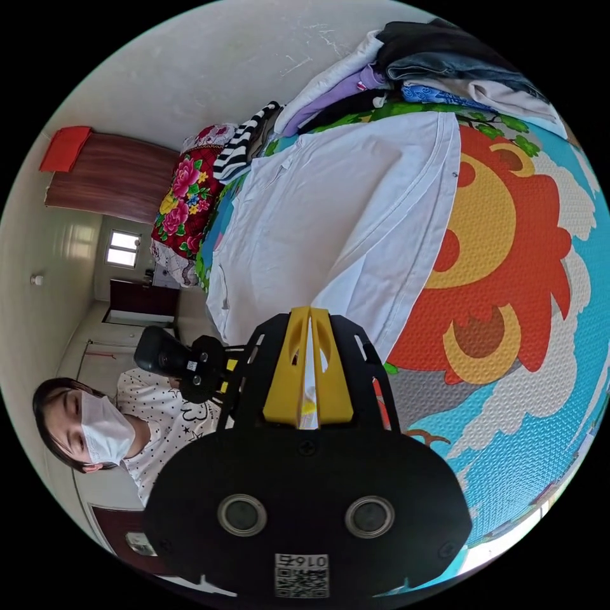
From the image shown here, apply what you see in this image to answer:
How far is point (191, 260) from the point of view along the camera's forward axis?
3.038ft

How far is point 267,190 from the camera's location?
0.447 m

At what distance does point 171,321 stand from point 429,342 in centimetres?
569.3

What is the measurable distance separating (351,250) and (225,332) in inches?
17.20

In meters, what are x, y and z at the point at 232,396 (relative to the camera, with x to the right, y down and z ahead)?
(-0.030, 0.035, 0.064)

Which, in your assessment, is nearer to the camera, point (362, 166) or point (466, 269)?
point (466, 269)

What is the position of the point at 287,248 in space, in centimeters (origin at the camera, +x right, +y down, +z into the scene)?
(-4.1, -12.9, 35.6)

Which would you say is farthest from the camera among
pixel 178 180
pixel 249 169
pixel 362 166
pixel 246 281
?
pixel 178 180

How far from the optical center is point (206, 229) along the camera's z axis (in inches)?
34.83

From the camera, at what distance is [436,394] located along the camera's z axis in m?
0.149

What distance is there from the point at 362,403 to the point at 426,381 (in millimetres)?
152

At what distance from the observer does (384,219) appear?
0.214m

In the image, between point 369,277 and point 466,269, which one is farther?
point 369,277

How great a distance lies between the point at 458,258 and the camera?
0.150 metres

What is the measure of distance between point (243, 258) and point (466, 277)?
1.669 ft

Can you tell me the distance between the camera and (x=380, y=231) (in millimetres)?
216

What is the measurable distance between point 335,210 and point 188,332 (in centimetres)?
402.4

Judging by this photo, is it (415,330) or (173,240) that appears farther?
(173,240)

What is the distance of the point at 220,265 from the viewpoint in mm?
630

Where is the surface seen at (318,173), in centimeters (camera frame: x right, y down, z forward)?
(2.4, -29.4, 32.1)

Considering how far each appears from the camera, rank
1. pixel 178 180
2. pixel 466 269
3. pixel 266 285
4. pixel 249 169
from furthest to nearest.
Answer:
pixel 178 180
pixel 249 169
pixel 266 285
pixel 466 269

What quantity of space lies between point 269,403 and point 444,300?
194 millimetres

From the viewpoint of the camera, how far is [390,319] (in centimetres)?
20.0
